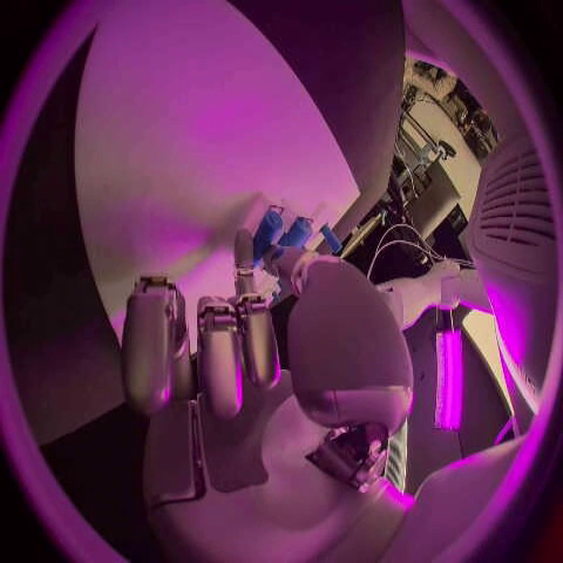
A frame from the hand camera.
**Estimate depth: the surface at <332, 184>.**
Its depth is about 0.186m.

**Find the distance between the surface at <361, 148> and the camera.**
It's about 0.163m away.

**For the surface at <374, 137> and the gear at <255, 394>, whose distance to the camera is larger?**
This photo doesn't show any gear.

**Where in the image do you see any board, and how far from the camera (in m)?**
<177, 154>, 0.055m

